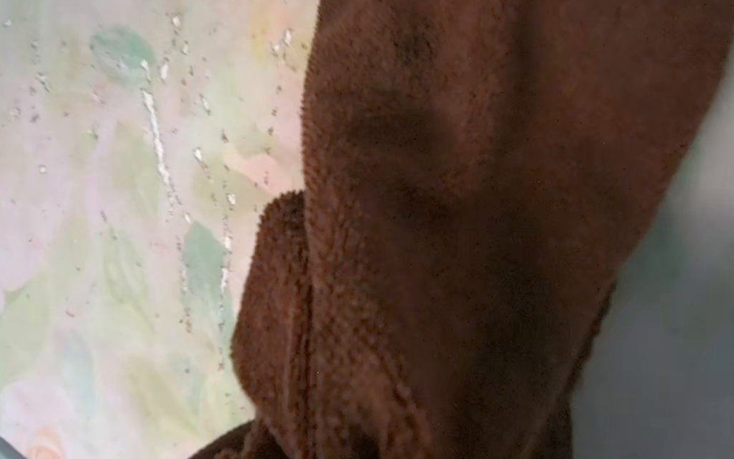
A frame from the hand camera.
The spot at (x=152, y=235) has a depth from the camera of 0.18 m.
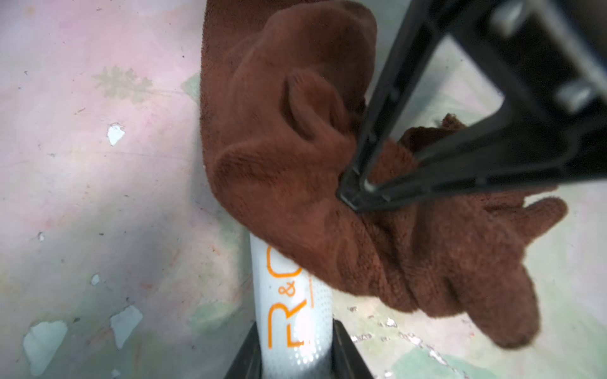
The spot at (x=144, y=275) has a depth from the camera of 0.10 m.
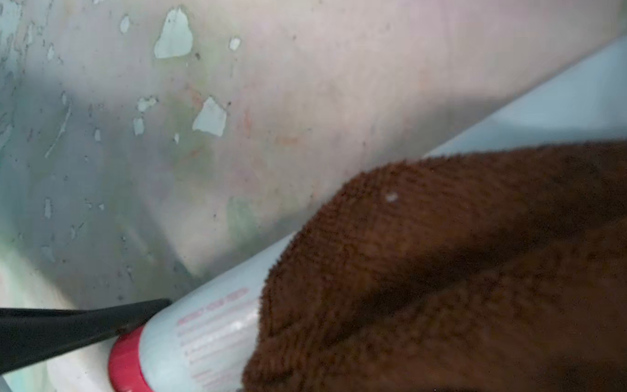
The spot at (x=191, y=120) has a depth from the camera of 0.12 m.
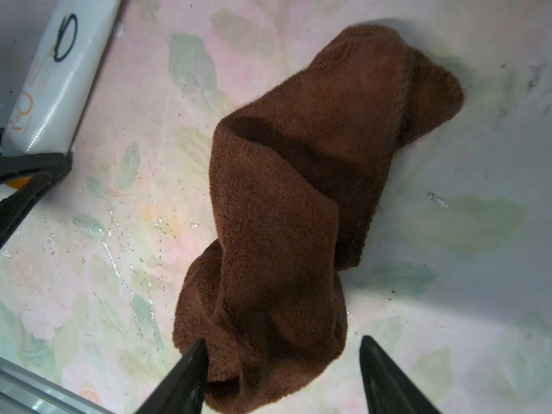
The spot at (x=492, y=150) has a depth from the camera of 0.11 m.
